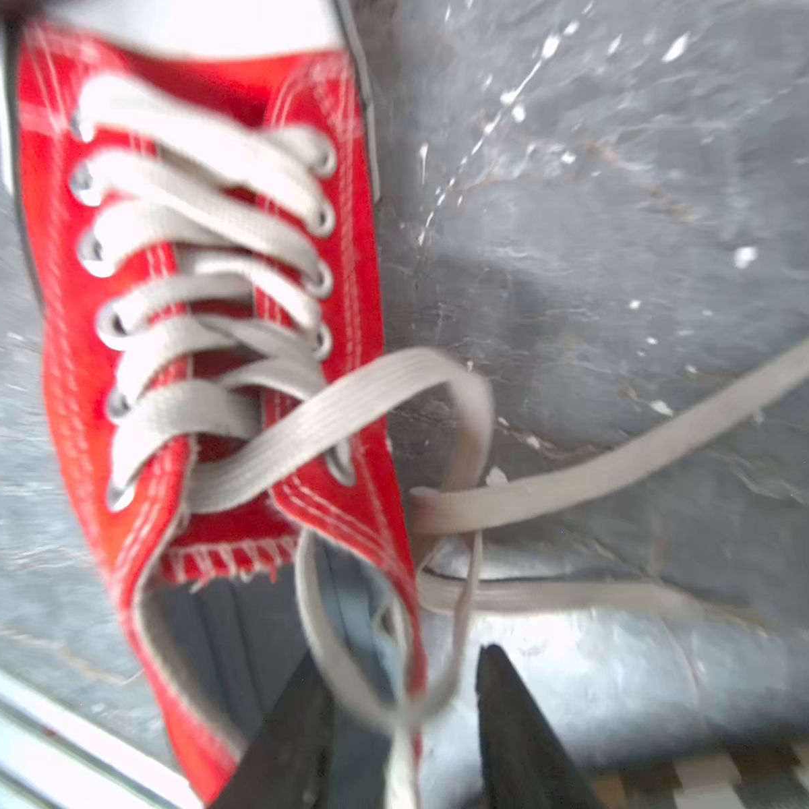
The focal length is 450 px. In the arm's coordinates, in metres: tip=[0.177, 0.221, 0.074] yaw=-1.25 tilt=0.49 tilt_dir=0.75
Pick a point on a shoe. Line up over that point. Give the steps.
Shoe: pixel (189, 153)
Where the gripper would land: (454, 554)
Error right in the picture ≈ -0.053 m
Error up in the picture ≈ 0.103 m
Picture right, in the arm's axes = (cos(yaw), sin(yaw)) = (cos(-1.25), sin(-1.25)) = (0.315, -0.949)
Picture up, in the arm's axes = (-sin(yaw), cos(yaw)) = (0.949, 0.315)
Move = error right × picture right + error up × picture up = -0.053 × (0.315, -0.949) + 0.103 × (0.949, 0.315) = (0.081, 0.083) m
New position = tip + move = (0.177, 0.221) + (0.081, 0.083) = (0.258, 0.304) m
Length of the move = √(0.081² + 0.083²) = 0.116 m
Lined up already (within 0.02 m)? 0.116 ≥ 0.02, so no
